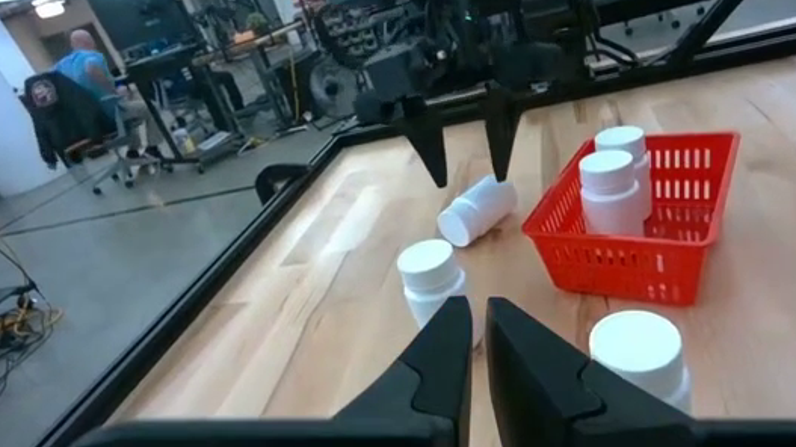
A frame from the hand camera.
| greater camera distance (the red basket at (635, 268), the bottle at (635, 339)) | The red basket |
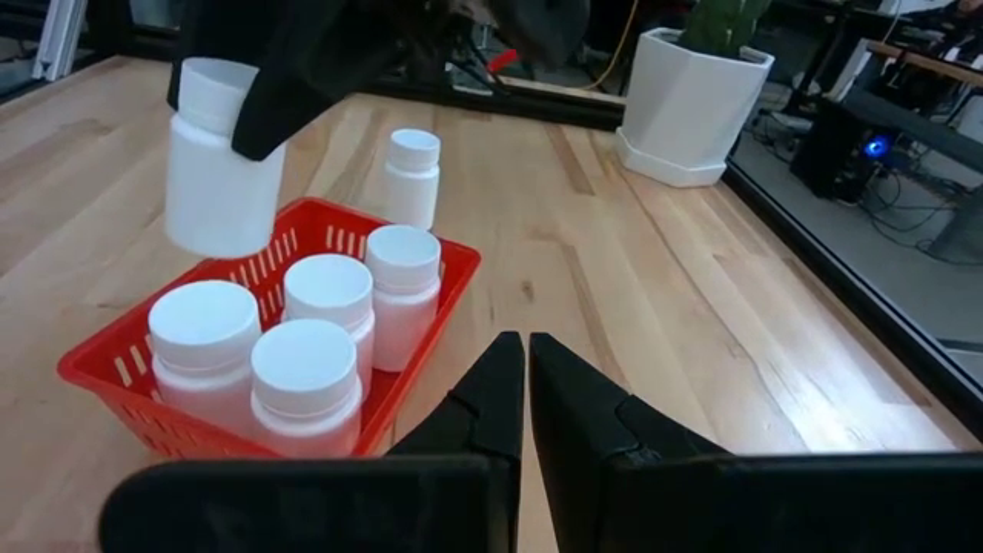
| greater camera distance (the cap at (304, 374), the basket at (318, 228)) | The basket |
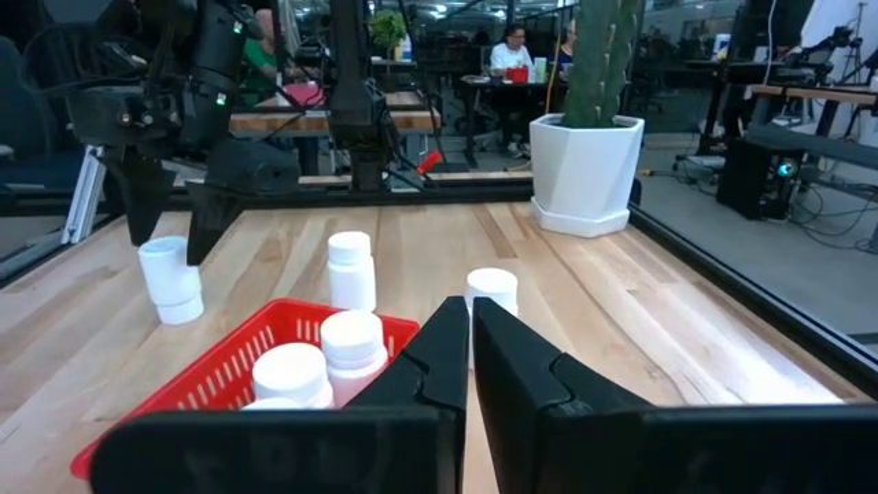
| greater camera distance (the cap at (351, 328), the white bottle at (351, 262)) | The white bottle |
